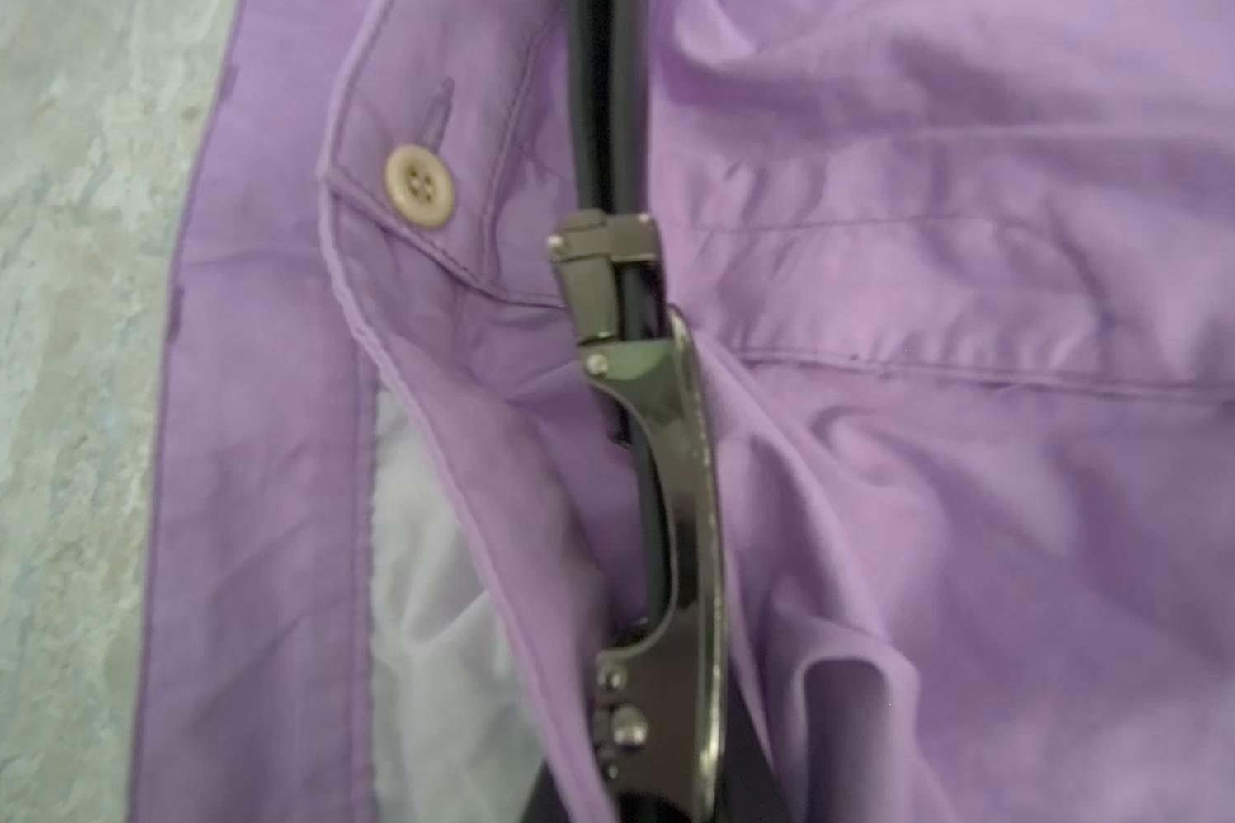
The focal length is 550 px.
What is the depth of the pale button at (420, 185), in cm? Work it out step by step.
Real size: about 1.3 cm
Edge pixels: (386, 190), (453, 181)
Size in pixels = sqrt((453 - 386)^2 + (190 - 181)^2) = 68 px
Distance = focal length * real size / size in pixels = 550 * 1.3 / 68 = 10.5 cm
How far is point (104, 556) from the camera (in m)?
0.138
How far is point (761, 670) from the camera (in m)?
0.091
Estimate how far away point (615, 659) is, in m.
0.074
